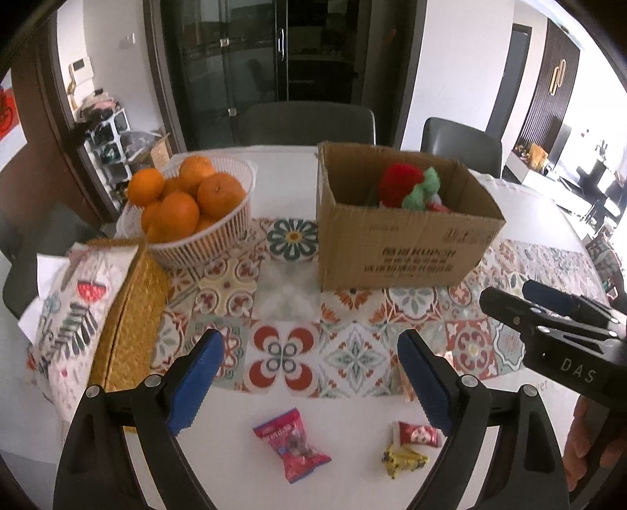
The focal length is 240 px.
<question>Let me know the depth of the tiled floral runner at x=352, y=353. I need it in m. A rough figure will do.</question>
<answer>0.29</answer>
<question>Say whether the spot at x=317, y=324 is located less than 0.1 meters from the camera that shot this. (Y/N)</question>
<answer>N</answer>
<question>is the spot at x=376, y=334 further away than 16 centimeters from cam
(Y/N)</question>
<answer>Y</answer>
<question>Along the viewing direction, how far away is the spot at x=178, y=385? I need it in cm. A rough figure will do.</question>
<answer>7</answer>
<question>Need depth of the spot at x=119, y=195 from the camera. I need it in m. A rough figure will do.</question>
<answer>1.39</answer>
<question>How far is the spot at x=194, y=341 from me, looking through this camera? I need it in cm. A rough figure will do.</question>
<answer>29</answer>
